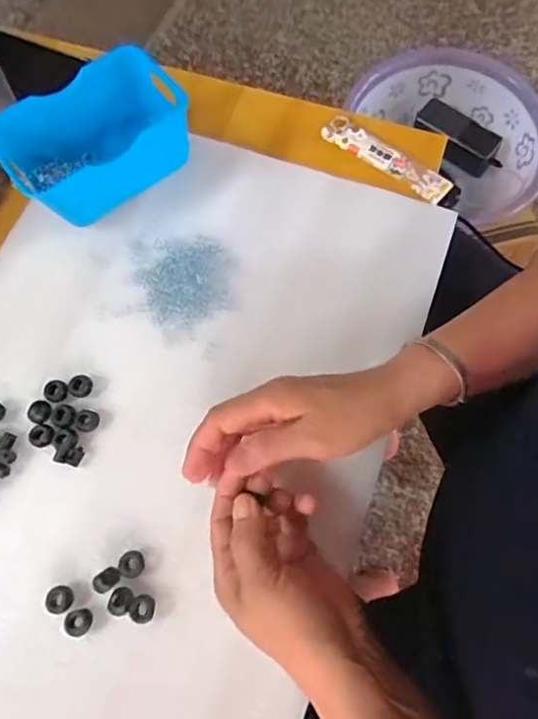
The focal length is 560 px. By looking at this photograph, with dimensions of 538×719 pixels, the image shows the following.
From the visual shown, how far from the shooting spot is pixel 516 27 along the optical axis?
1.19 metres

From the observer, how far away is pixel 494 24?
1.18 metres

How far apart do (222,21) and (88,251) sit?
1.01m

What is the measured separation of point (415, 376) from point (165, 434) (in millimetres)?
204

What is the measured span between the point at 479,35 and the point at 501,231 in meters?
0.68

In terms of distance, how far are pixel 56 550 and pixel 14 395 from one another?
12.6 centimetres

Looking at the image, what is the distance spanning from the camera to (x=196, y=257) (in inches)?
19.10

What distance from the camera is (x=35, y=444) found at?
1.474 ft

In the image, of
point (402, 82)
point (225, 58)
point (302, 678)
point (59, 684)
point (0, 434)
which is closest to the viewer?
point (302, 678)

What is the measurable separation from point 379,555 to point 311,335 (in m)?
0.54

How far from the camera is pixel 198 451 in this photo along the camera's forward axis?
363 millimetres

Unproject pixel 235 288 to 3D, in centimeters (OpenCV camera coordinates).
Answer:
(-2.6, -6.2, 48.2)

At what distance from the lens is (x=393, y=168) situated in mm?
507

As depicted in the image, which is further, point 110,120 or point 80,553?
point 110,120

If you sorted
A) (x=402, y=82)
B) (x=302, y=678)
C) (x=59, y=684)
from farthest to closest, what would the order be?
(x=402, y=82), (x=59, y=684), (x=302, y=678)

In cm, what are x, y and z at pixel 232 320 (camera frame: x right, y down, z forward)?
(-2.9, -3.4, 47.4)

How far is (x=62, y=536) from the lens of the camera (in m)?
0.43

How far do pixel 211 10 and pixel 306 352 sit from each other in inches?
44.03

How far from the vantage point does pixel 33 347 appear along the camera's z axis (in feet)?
1.57

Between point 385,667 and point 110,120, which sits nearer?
point 385,667

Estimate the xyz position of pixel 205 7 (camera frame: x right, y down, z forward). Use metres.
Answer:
(-0.140, -0.802, 1.243)

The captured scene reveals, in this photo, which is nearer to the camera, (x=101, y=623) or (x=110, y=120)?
(x=101, y=623)

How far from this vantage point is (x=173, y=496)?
43.5cm
